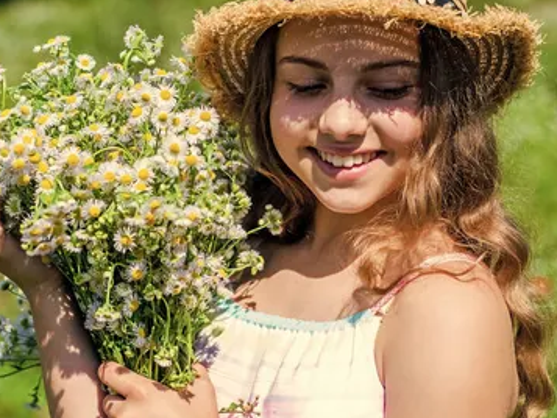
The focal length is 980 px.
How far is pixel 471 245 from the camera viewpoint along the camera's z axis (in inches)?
72.8

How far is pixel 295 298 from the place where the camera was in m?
2.03

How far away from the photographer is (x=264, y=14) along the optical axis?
6.12 feet

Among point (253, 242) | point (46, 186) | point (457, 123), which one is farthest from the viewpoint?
point (253, 242)

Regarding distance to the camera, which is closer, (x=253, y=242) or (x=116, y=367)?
(x=116, y=367)

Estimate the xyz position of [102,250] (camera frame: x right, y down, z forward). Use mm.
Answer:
(-298, 70, 1655)

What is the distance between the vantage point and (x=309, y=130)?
186cm

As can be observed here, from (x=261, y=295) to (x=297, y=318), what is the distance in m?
0.15

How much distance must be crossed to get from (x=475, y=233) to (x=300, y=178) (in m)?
0.41

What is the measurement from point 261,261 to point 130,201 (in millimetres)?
451

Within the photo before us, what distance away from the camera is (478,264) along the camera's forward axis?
5.82ft

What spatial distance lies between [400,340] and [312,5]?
616 mm

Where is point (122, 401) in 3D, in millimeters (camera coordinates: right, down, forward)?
(-282, 348, 1773)

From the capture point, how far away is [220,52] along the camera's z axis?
208 centimetres

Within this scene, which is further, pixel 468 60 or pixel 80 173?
pixel 468 60

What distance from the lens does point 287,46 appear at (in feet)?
6.29

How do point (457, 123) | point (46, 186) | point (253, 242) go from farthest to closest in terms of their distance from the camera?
point (253, 242), point (457, 123), point (46, 186)

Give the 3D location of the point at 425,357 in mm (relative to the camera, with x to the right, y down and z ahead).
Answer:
(239, 243, 1617)

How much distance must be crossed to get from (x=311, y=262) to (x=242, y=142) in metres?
0.30

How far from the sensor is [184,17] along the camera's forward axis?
14.1 metres

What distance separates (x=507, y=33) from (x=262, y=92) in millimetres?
508

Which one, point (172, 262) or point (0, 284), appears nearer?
point (172, 262)

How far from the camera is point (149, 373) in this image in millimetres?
1798
